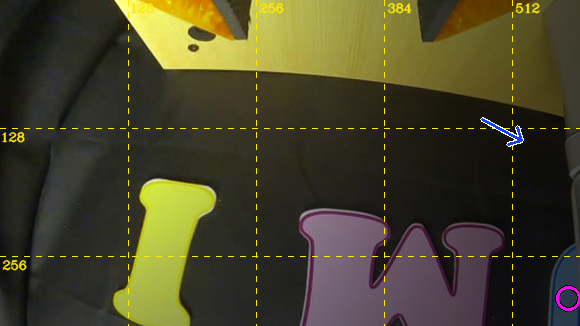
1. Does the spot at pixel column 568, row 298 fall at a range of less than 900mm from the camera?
Yes.
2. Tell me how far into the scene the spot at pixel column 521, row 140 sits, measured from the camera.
592mm.
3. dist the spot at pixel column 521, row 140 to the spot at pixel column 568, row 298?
361mm.
